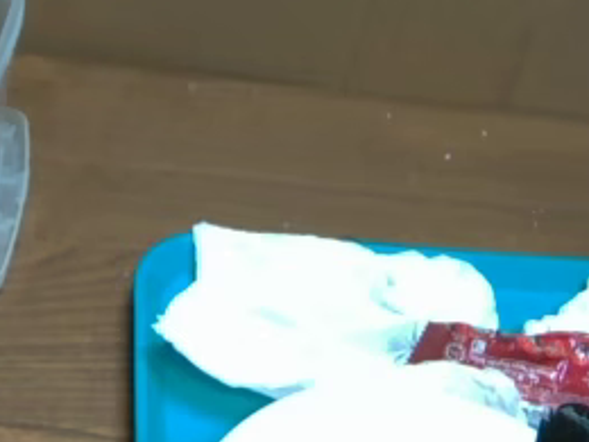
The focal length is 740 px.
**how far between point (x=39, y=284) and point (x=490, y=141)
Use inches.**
Approximately 15.5 in.

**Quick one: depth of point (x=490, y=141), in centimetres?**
Approximately 61.2 cm.

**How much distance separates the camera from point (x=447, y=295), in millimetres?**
Approximately 387 mm.

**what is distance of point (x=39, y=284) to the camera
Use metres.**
Approximately 0.354 m.

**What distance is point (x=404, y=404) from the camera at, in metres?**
Approximately 0.311 m.

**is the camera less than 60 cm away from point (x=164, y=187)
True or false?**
True.

